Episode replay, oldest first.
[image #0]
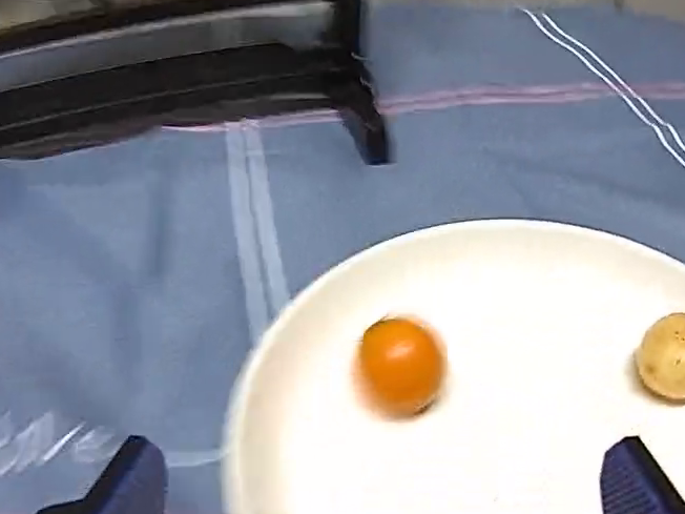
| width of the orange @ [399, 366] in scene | 3.6cm |
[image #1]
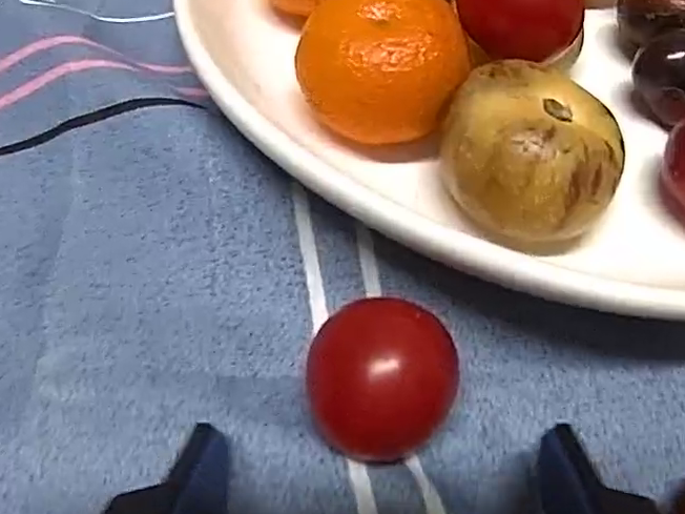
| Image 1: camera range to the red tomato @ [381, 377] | 11.5cm |
